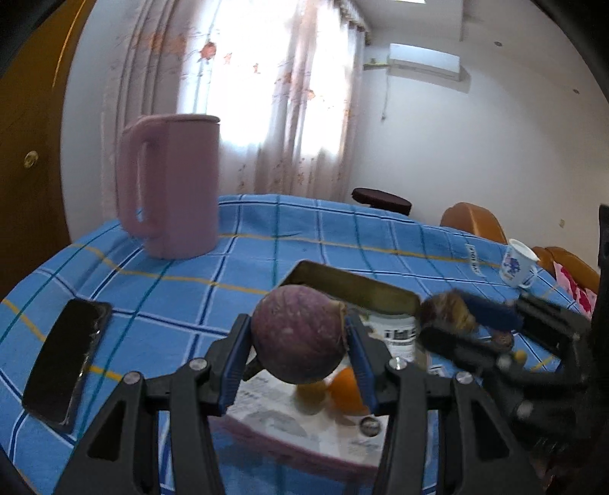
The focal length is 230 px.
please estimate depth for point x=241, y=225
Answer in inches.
Roughly 16.9 in from the viewpoint.
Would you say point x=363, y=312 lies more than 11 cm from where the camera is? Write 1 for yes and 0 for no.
1
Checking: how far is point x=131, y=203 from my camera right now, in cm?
22.6 cm, roughly.
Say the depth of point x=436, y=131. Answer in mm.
Somewhere near 1885 mm.
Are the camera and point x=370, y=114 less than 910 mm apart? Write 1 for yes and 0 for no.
0
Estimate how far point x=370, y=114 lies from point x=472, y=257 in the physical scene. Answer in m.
About 2.396 m, straight-line.
